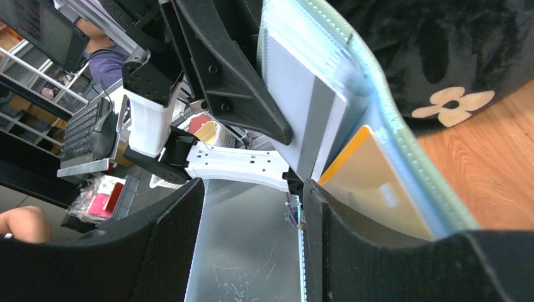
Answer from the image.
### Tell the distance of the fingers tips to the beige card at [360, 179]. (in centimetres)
Approximately 5.7 centimetres

